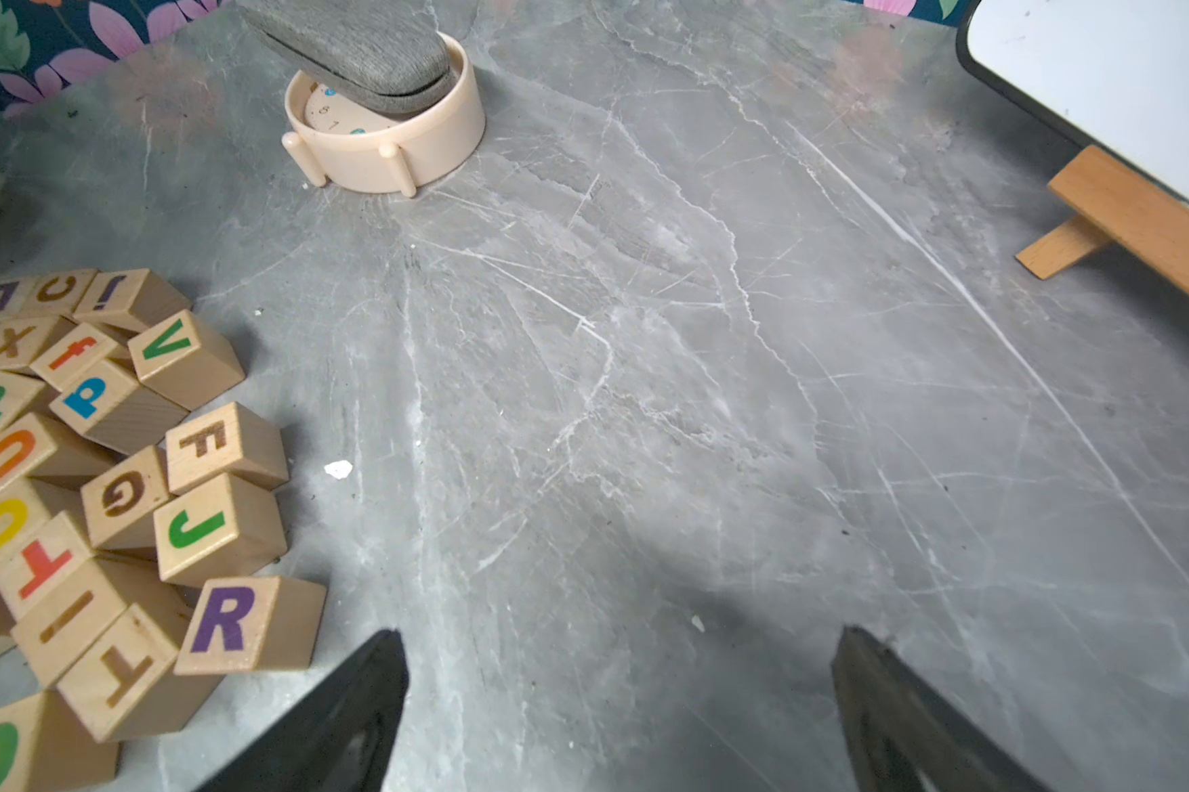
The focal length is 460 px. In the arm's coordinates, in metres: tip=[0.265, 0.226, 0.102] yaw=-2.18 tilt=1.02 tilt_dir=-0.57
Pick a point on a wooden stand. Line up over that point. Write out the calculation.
Wooden stand: at (1129, 212)
Where the gripper would land: (624, 674)
Error right in the picture ≈ 0.224 m
Error up in the picture ≈ 0.161 m
Picture right, in the arm's axes = (cos(yaw), sin(yaw)) = (cos(-2.18), sin(-2.18)) = (-0.572, -0.820)
Picture up, in the arm's axes = (-sin(yaw), cos(yaw)) = (0.820, -0.572)
Move = error right · picture right + error up · picture up = 0.224 · (-0.572, -0.820) + 0.161 · (0.820, -0.572) = (0.004, -0.276) m
Goal = tip + move = (0.265, 0.226) + (0.004, -0.276) = (0.269, -0.050) m
Distance to move = √(0.004² + (-0.276)²) = 0.276 m
Lined up already (within 0.02 m)? 0.276 ≥ 0.02, so no
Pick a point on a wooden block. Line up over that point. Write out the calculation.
Wooden block: at (221, 534)
Where the gripper would land: (624, 674)
Error right in the picture ≈ -0.153 m
Error up in the picture ≈ 0.042 m
Picture right, in the arm's axes = (cos(yaw), sin(yaw)) = (cos(-2.18), sin(-2.18)) = (-0.572, -0.820)
Picture up, in the arm's axes = (-sin(yaw), cos(yaw)) = (0.820, -0.572)
Move = error right · picture right + error up · picture up = -0.153 · (-0.572, -0.820) + 0.042 · (0.820, -0.572) = (0.122, 0.101) m
Goal = tip + move = (0.265, 0.226) + (0.122, 0.101) = (0.387, 0.327) m
Distance to move = √(0.122² + 0.101²) = 0.158 m
Lined up already (within 0.02 m)? 0.158 ≥ 0.02, so no
